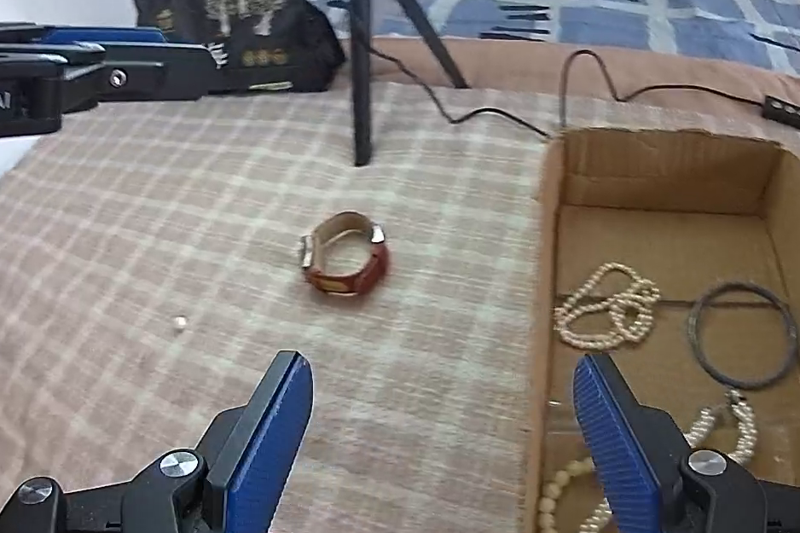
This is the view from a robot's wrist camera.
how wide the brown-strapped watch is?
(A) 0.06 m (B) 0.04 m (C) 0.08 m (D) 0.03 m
A
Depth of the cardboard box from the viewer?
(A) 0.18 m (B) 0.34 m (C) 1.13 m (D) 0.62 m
B
